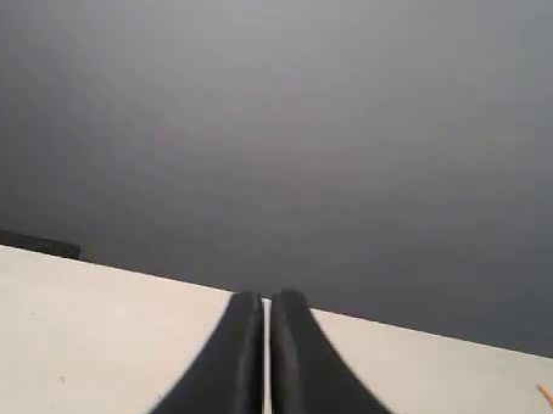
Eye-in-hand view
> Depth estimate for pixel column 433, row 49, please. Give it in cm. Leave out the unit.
96.6
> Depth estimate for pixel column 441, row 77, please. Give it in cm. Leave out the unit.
98.9
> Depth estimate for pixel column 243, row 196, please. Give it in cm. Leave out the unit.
107.2
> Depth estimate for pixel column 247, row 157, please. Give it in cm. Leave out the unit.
103.6
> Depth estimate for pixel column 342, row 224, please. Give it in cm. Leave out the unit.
111.4
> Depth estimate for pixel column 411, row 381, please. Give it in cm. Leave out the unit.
76.4
